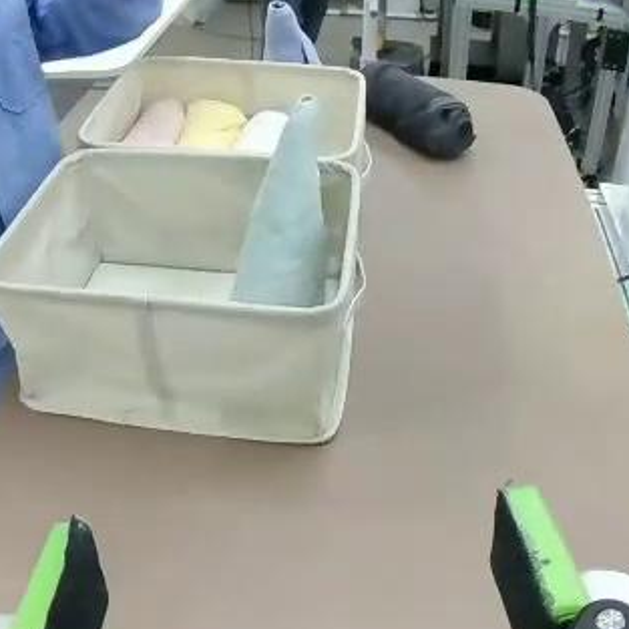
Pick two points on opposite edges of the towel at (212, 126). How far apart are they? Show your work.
Physical span ≈ 6.6 cm
Opposite edges: (186, 119), (238, 134)
Span in pixels = √((238 − 186)² + (134 − 119)²) = 54 px
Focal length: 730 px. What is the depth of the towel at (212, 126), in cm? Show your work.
Depth = focal length × physical span / span in pixels = 730 × 6.6 / 54 = 89.2 cm
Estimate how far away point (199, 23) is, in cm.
432.2
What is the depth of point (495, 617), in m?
0.454
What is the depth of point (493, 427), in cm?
58.2
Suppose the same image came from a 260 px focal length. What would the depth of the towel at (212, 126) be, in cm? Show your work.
Depth = focal length × physical span / span in pixels = 260 × 6.6 / 54 = 31.8 cm
